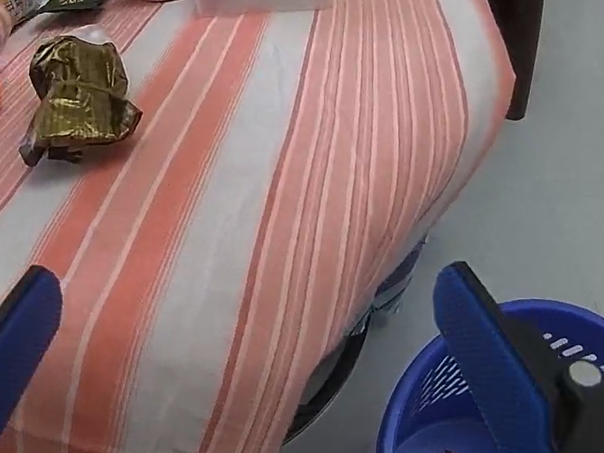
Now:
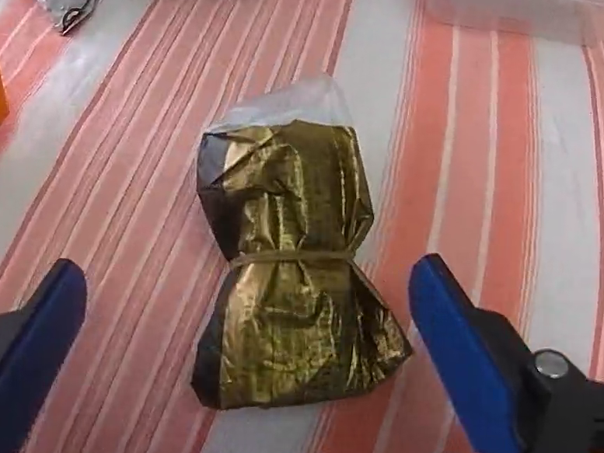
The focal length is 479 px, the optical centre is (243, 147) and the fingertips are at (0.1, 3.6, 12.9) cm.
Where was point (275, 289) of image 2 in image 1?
[61, 93]
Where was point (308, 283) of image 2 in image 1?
[79, 91]
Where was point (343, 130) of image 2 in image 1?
[108, 46]
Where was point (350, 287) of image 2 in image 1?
[108, 98]
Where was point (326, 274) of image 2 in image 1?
[92, 91]
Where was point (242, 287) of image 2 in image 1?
[46, 99]
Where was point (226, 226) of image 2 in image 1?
[46, 85]
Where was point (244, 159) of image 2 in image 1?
[49, 51]
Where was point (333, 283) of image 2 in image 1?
[97, 95]
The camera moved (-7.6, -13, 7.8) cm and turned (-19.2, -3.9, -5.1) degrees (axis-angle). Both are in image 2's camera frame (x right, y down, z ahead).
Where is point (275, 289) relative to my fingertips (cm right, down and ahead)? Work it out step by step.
In image 1: (61, 93)
Lens distortion: small
Without the rotation = (61, 93) rotated by (19.2, 3.9, 5.1) degrees = (94, -96)
Disparity in y = -96 - 289 = -385 px
Pixels from centre = -96 - 147 = -243 px
Depth = (focal length · move down - pixels from centre · move ahead) / disparity = (479 · (-13) - (-243) · 7.8) / (-385) = (-6227 - (-1895.4)) / (-385) = -4331.6 / (-385) = 11.3 cm
Right of the camera ≈ 0.8 cm
Down from the camera ≈ 3.5 cm
From the fingertips = (right, down, depth) - fingertips = (0.8, 3.5, 11.3) - (0.1, 3.6, 12.9) = (0.7, -0.1, -1.6) cm
If I closed now, would that point be between the fingertips? yes
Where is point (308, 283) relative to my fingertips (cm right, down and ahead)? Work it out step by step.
In image 1: (79, 91)
Lens distortion: small
Without the rotation = (79, 91) rotated by (19.2, 3.9, 5.1) degrees = (113, -97)
Disparity in y = -97 - 283 = -380 px
Pixels from centre = -97 - 147 = -244 px
Depth = (focal length · move down - pixels from centre · move ahead) / disparity = (479 · (-13) - (-244) · 7.8) / (-380) = (-6227 - (-1903.2)) / (-380) = -4323.8 / (-380) = 11.4 cm
Right of the camera ≈ 1.6 cm
Down from the camera ≈ 3.4 cm
From the fingertips = (right, down, depth) - fingertips = (1.6, 3.4, 11.4) - (0.1, 3.6, 12.9) = (1.5, -0.2, -1.5) cm
If I closed now, would that point be between the fingertips? yes
